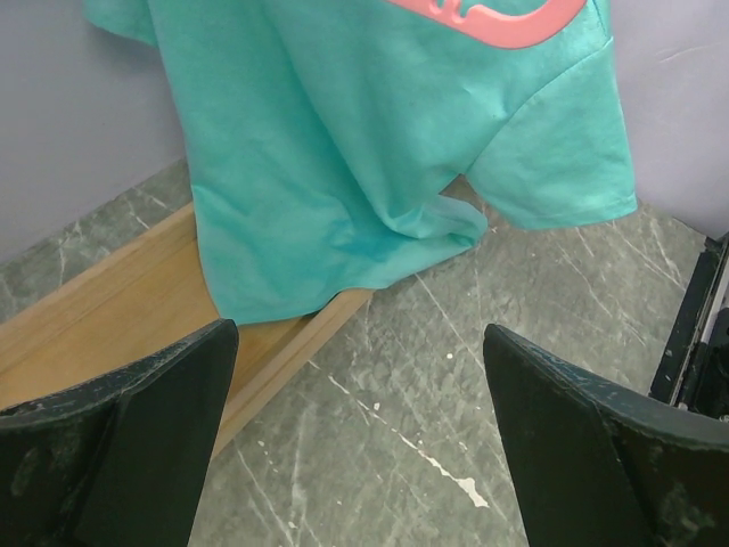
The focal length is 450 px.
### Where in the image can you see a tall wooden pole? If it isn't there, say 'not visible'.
not visible

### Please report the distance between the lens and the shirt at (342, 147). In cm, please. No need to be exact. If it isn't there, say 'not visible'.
~45 centimetres

